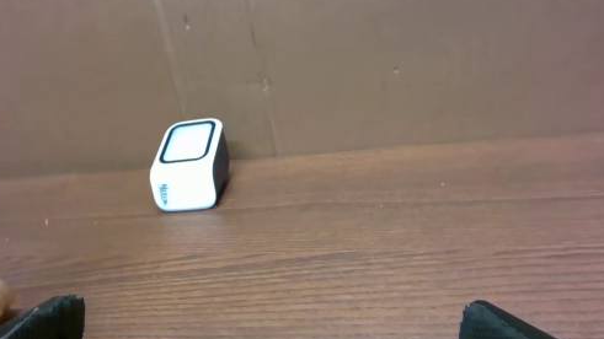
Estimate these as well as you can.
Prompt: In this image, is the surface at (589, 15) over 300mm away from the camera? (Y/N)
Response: Y

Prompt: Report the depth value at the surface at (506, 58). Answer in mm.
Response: about 548mm

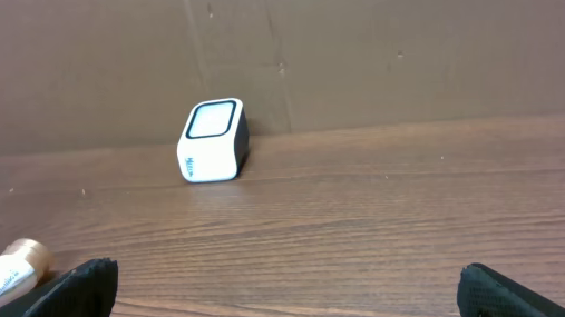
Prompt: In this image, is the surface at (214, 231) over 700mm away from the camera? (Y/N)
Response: N

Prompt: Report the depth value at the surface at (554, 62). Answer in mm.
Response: about 509mm

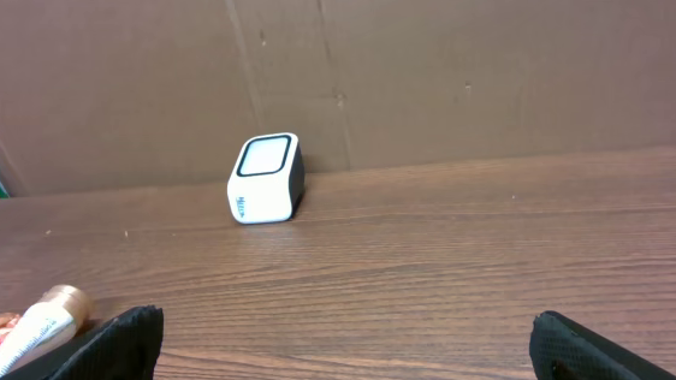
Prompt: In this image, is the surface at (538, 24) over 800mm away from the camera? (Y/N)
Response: N

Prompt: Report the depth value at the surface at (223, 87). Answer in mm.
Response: about 653mm

